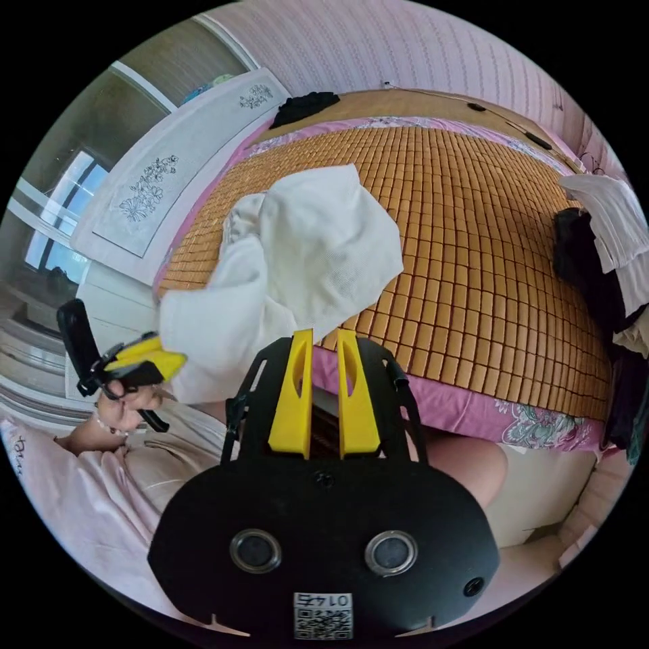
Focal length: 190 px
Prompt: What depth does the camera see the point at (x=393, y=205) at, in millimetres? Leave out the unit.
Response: 331

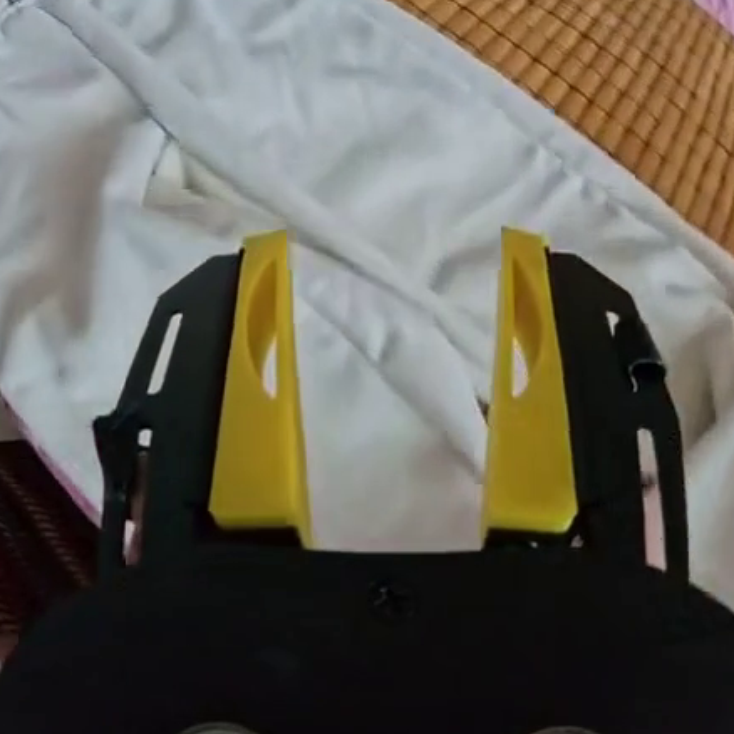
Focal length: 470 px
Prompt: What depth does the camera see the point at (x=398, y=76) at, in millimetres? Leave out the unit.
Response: 341

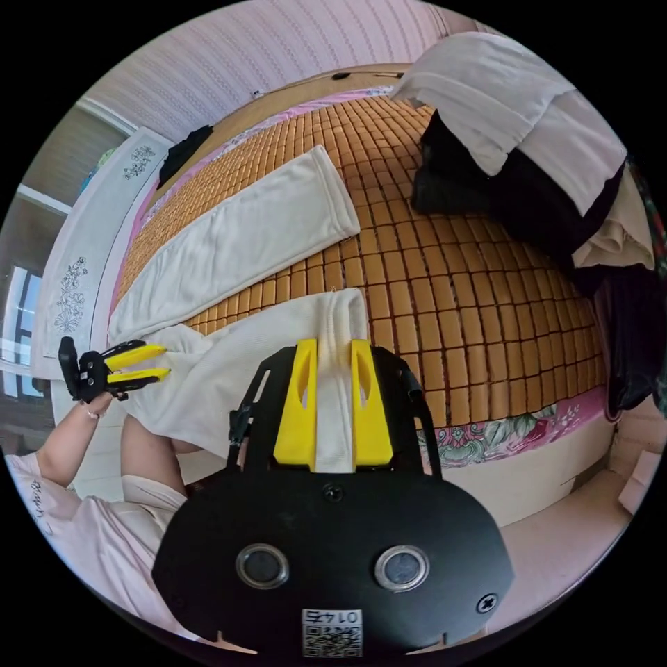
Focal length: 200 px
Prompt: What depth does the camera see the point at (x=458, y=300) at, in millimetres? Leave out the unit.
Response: 178

